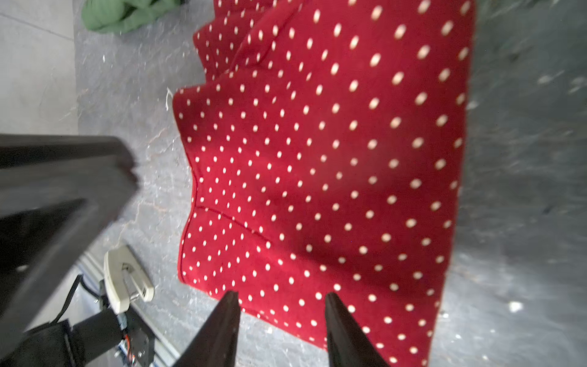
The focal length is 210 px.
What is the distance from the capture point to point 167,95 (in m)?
0.26

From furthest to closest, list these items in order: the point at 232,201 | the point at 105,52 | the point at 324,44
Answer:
the point at 105,52 → the point at 232,201 → the point at 324,44

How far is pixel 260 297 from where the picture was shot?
13.8 cm

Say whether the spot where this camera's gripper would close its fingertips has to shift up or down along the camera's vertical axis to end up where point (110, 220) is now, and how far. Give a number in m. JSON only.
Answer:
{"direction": "up", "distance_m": 0.038}

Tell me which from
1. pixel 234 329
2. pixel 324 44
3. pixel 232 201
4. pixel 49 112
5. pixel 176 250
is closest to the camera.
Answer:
pixel 234 329

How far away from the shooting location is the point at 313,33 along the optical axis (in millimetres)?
114

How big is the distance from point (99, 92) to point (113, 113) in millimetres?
64

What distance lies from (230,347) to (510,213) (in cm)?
14.9

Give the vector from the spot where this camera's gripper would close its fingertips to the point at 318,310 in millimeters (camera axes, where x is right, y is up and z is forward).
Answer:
(20, -17, 22)

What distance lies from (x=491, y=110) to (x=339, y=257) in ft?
0.35

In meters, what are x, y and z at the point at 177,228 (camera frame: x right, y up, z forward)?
(-0.139, -0.056, 0.271)

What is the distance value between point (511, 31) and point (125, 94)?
416 mm

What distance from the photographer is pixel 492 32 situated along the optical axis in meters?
0.10

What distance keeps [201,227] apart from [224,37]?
0.15m

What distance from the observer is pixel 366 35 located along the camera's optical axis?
0.329 feet

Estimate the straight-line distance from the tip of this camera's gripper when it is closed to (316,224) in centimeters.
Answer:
4.4

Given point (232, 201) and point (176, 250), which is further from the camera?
point (176, 250)

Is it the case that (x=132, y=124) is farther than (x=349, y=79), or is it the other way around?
(x=132, y=124)

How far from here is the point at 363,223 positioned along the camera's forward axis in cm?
10.8

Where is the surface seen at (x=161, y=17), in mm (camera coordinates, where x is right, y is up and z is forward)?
(-146, 187, 248)

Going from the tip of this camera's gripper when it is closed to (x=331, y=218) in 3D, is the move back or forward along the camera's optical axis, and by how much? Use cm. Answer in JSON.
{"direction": "forward", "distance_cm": 2.4}

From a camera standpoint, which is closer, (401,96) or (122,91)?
(401,96)

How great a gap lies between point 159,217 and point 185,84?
0.571 ft

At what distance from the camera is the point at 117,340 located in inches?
13.78

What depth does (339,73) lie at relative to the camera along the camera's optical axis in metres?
0.11

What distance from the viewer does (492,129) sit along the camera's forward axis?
10.7 cm

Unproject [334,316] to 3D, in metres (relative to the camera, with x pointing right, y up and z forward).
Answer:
(0.020, -0.048, 0.080)
